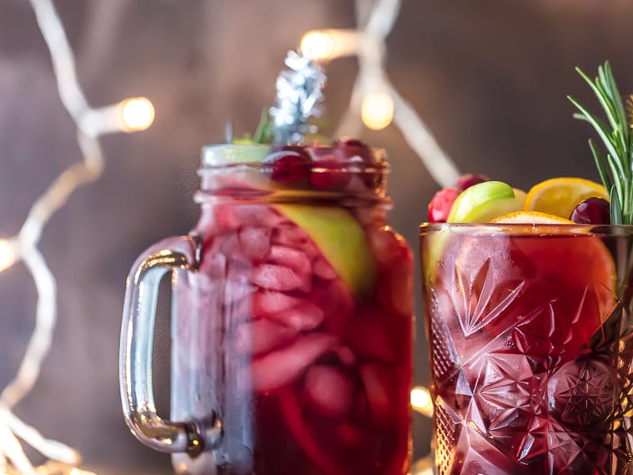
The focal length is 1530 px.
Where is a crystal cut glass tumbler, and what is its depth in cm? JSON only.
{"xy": [540, 371], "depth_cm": 50.7}
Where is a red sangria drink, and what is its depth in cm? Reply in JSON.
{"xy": [292, 333], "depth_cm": 52.8}
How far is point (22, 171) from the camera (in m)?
0.65
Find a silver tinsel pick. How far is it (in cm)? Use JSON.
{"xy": [296, 98], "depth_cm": 57.0}
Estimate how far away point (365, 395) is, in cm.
53.8
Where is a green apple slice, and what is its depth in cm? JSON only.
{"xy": [339, 243], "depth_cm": 53.9}
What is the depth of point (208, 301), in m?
0.54
